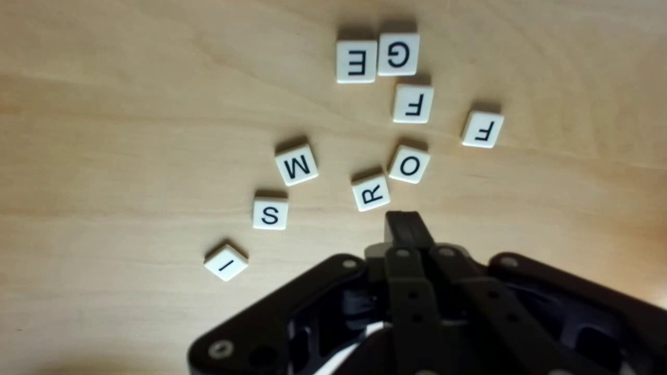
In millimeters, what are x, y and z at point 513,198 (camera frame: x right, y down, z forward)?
(107, 5, 232)

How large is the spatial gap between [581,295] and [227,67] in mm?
157

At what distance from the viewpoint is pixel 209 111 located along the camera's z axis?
178 mm

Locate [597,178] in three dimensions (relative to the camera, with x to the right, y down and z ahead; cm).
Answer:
(16.0, -0.8, 23.4)

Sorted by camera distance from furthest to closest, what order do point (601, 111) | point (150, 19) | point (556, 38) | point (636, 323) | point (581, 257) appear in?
1. point (581, 257)
2. point (601, 111)
3. point (556, 38)
4. point (150, 19)
5. point (636, 323)

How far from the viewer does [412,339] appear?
3.16 inches

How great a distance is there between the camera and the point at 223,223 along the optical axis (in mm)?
209

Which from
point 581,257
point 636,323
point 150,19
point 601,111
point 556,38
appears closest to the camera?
point 636,323

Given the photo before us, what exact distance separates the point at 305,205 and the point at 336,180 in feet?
0.074

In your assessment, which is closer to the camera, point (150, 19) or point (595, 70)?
point (150, 19)

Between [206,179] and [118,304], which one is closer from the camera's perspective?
[206,179]

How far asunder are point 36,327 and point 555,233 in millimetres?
326

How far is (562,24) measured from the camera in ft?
0.605

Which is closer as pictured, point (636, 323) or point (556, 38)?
point (636, 323)

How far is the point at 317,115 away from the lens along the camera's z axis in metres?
0.188

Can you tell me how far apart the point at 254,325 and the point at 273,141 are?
11.3cm

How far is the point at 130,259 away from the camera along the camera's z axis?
212 millimetres

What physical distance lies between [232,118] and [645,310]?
167 millimetres

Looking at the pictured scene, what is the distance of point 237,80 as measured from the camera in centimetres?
17.4

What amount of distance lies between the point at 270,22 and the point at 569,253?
0.242 meters

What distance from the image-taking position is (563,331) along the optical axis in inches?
4.19

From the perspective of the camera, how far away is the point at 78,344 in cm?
23.7

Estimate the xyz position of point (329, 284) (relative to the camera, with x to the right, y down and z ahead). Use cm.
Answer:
(-0.2, 2.7, 10.9)
